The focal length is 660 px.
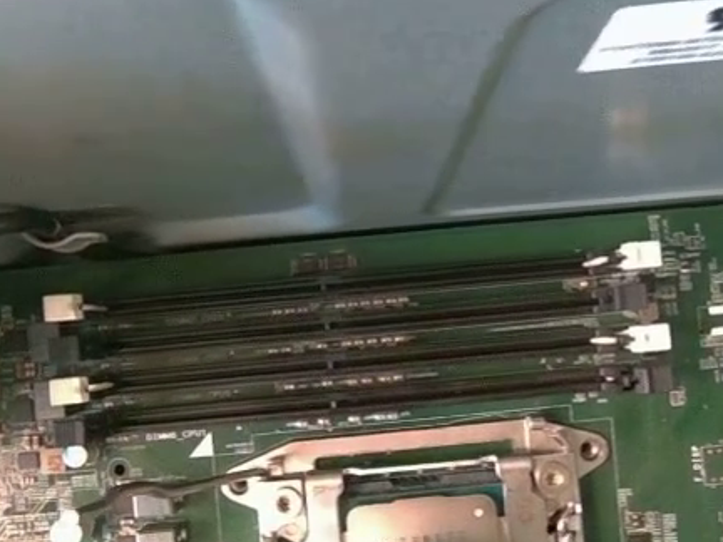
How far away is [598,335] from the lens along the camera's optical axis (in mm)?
172

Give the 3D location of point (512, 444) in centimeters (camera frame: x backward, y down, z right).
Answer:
(-17.1, 4.6, 4.0)

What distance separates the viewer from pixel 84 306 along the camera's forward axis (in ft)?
0.543

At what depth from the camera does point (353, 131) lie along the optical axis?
0.333ft

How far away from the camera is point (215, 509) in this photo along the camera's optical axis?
0.565ft

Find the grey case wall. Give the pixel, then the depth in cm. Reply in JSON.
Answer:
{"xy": [338, 74], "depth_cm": 8.0}

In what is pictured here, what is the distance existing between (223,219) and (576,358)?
0.098m

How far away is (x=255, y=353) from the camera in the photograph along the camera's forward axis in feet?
0.575

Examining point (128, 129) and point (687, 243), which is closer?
point (128, 129)

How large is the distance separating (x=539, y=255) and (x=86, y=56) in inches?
5.13

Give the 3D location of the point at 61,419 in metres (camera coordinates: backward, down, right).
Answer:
(-0.170, 0.039, -0.078)

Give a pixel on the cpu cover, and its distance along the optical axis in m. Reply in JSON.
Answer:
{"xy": [295, 539], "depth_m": 0.169}

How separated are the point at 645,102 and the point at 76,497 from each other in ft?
0.538

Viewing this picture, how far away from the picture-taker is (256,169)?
0.416 ft

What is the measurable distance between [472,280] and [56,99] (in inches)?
4.54

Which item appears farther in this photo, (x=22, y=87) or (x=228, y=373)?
(x=228, y=373)

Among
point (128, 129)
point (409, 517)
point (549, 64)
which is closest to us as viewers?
point (549, 64)

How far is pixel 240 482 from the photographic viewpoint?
17.3 cm

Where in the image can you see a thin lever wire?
(168, 489)

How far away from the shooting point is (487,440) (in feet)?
0.563
